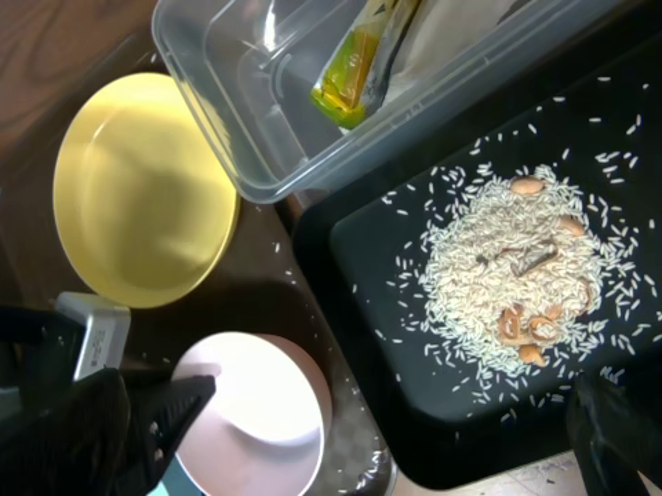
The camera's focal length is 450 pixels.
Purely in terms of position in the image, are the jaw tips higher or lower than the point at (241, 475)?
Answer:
Higher
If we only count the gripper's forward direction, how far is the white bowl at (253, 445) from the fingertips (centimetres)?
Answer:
16.8 centimeters
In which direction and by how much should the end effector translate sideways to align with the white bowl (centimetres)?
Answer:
6.7 centimeters to the left
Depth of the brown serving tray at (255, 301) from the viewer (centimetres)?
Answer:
33.8 centimeters
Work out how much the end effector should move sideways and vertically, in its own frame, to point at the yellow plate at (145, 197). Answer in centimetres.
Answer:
16.5 centimeters to the left and 4.6 centimeters down
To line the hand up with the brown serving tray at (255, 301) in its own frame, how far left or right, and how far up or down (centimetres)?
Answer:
6.7 centimeters to the left and 10.7 centimeters down
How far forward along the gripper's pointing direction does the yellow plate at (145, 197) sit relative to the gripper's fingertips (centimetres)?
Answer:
28.1 centimeters
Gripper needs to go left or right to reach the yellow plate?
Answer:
Left
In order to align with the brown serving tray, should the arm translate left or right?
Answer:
Left
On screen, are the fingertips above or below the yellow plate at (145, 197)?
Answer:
Below
